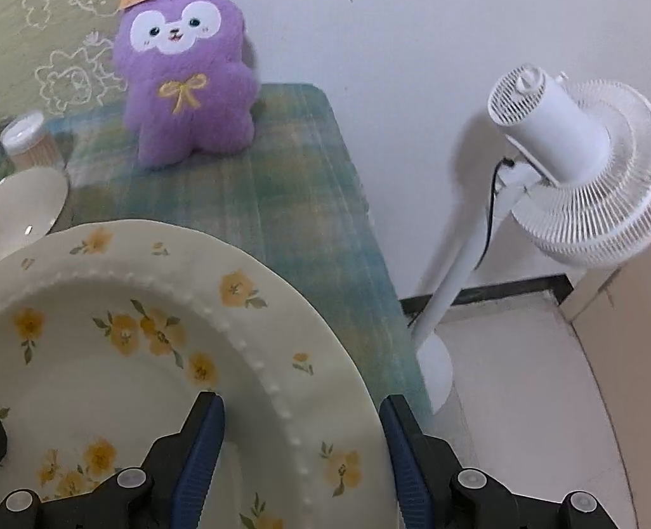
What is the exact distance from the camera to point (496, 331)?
109.2 cm

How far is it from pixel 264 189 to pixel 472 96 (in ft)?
1.330

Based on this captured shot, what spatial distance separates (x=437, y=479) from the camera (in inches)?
2.94

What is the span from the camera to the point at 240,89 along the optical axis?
1.143 feet

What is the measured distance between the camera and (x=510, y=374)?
101.0 cm

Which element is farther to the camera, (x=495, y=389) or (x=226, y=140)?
(x=495, y=389)

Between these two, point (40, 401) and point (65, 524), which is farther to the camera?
point (40, 401)

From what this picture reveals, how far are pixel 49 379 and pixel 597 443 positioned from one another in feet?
4.222

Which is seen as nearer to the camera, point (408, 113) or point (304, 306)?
point (304, 306)

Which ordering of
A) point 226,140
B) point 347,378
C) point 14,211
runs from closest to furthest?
point 347,378, point 14,211, point 226,140

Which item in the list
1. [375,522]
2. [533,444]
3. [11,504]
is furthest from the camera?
[533,444]

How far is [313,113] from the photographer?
42.7cm

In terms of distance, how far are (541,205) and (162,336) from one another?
51.6 cm

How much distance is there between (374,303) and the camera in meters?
0.277

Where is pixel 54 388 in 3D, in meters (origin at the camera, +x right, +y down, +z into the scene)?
(-0.107, 0.047, 0.122)

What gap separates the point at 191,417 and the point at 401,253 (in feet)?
2.577

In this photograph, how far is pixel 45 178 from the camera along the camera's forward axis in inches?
10.25

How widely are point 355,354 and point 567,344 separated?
3.728 ft

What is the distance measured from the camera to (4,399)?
11.4 centimetres

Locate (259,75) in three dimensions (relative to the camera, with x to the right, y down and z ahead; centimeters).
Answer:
(-8.1, -24.7, 46.1)

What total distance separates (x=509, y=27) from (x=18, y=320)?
24.97 inches

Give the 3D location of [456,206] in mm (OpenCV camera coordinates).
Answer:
(266, -121, 759)

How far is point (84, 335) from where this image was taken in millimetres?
128
